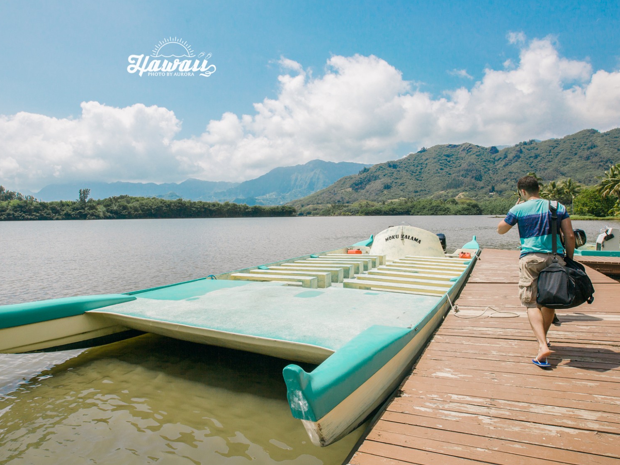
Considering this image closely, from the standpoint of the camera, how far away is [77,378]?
565cm

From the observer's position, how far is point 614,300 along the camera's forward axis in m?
7.94

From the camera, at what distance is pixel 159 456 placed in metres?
3.89

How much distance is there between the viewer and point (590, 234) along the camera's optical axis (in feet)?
125

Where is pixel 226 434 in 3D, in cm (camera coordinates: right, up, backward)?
(-102, -240, -434)

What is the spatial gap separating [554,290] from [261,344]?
11.2 ft

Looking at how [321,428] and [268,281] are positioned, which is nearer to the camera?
[321,428]

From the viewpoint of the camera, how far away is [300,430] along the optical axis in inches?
176

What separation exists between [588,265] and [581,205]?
240 ft

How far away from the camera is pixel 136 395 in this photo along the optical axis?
5.17m

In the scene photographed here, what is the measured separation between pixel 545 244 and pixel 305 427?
351cm

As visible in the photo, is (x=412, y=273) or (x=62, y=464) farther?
(x=412, y=273)

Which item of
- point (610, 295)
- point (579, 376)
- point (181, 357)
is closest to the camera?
point (579, 376)

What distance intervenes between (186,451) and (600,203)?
3387 inches

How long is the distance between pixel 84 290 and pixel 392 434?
13.5 meters

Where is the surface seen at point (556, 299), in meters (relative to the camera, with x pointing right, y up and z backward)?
(2.69, -0.74, -4.27)

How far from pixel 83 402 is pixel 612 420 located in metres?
6.01

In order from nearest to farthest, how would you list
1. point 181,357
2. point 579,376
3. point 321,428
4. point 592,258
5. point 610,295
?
point 321,428 < point 579,376 < point 181,357 < point 610,295 < point 592,258

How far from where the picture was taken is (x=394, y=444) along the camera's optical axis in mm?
3109

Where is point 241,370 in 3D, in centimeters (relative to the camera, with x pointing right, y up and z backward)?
(-117, -229, -605)

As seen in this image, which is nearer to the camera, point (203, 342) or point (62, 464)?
point (62, 464)

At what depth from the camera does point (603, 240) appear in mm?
16586

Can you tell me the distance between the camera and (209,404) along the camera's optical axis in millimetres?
4970
